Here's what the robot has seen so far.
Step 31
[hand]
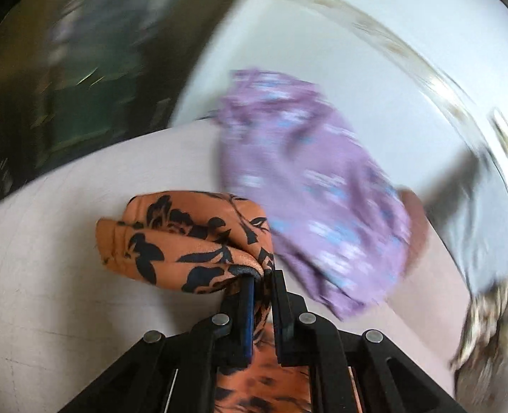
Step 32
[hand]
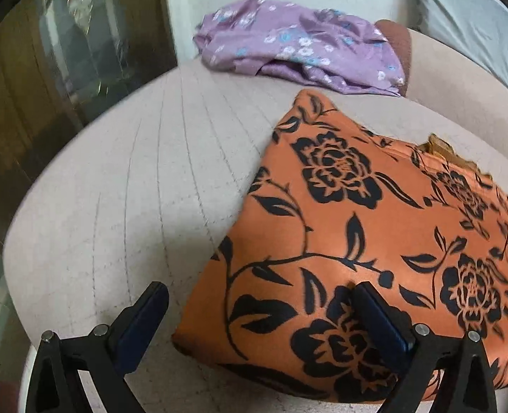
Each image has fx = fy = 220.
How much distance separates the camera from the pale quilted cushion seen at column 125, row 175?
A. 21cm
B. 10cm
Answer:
A. 21cm
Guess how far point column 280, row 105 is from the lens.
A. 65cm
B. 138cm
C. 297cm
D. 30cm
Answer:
D. 30cm
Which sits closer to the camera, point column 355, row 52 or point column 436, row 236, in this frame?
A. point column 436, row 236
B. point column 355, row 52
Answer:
A. point column 436, row 236
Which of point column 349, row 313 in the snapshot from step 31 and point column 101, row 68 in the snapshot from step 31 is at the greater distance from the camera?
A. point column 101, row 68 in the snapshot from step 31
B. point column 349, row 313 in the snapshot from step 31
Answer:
A. point column 101, row 68 in the snapshot from step 31
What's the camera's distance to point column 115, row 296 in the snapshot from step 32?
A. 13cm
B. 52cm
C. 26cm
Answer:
A. 13cm
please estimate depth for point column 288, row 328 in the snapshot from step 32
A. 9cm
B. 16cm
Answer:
A. 9cm
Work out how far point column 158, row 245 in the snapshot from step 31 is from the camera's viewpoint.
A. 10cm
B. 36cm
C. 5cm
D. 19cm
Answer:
A. 10cm
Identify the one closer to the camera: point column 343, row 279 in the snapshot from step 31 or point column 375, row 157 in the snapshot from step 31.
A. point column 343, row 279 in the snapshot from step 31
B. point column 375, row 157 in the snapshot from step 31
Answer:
A. point column 343, row 279 in the snapshot from step 31
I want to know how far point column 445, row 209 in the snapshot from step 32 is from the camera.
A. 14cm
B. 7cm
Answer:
A. 14cm
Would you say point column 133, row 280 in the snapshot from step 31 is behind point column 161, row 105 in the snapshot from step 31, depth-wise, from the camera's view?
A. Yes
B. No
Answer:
B. No
